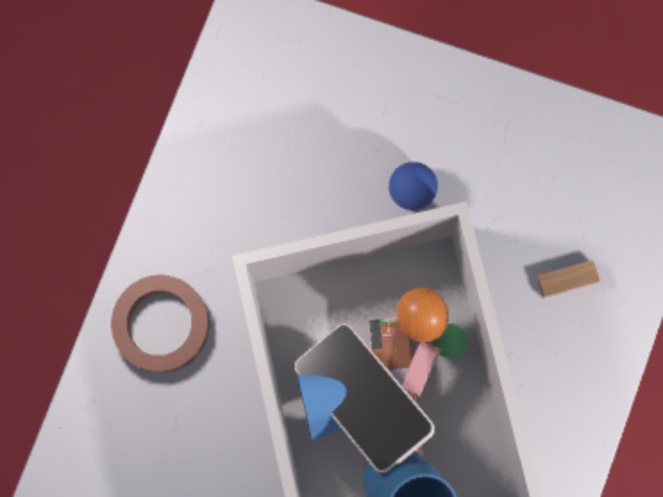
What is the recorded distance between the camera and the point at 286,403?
151.5 cm

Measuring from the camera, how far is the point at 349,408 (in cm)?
141.0

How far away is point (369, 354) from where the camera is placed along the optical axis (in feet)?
4.68

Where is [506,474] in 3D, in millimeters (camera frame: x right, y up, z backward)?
(197, -255, -1492)

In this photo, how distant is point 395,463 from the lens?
138.0 centimetres

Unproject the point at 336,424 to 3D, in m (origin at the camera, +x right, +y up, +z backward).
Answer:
(0.006, -0.190, -1.422)

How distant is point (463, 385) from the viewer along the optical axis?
1513 mm

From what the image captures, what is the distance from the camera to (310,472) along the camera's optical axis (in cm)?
149.9

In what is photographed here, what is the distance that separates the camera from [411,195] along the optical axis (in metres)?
1.51

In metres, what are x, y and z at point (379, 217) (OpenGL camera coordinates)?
(0.057, 0.037, -1.557)

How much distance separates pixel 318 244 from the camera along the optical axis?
143.0 cm

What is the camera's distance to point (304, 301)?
1.54 m

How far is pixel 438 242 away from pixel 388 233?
0.12m
